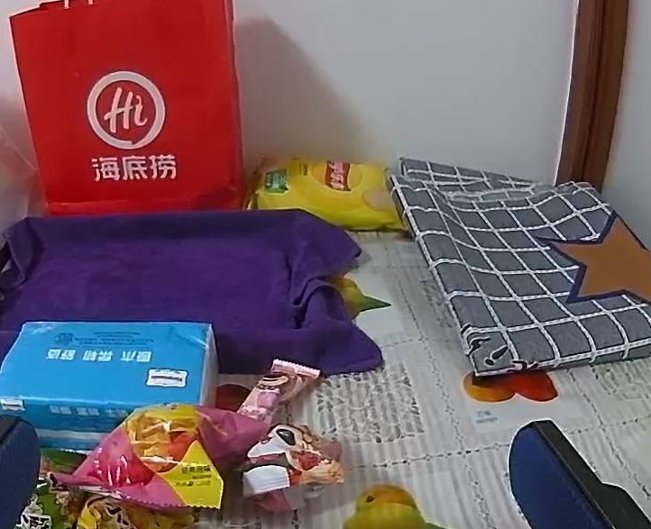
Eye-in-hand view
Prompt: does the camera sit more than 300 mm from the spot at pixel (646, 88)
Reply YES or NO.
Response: YES

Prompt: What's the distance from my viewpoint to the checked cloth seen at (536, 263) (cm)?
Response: Somewhere near 55.0 cm.

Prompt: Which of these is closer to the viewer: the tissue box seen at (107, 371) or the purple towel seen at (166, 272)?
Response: It's the tissue box.

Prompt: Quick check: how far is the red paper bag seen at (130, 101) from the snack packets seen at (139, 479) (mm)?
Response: About 385 mm.

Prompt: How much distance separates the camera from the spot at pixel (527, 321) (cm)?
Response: Around 46.2 cm.

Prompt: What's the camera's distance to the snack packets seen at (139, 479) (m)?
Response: It's roughly 0.282 m from the lens.

